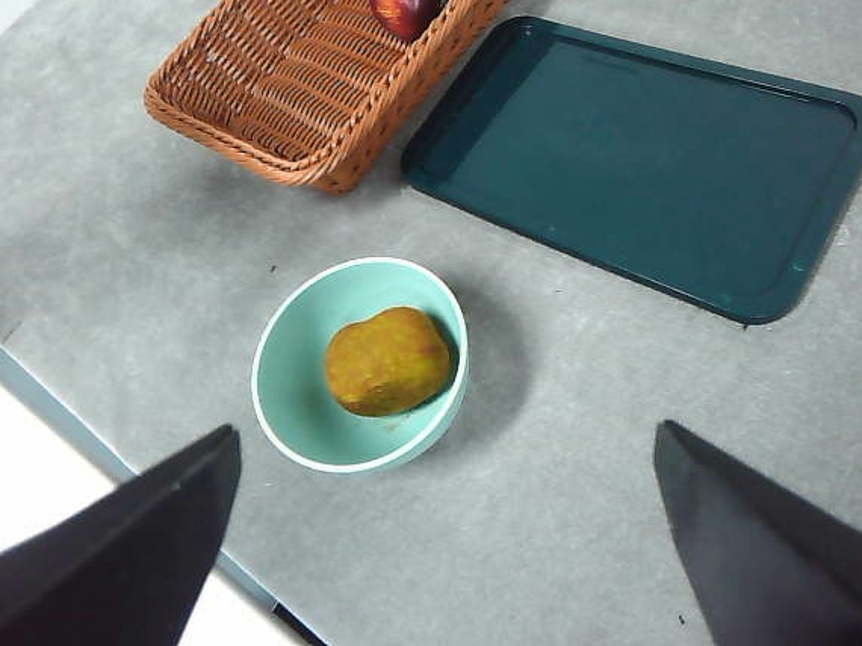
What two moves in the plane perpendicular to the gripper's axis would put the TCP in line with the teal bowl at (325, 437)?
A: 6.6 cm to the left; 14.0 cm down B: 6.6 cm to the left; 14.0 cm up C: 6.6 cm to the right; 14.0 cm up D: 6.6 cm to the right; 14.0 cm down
A
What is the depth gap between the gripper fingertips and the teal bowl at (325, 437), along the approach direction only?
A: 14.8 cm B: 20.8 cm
B
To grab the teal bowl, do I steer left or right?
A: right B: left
B
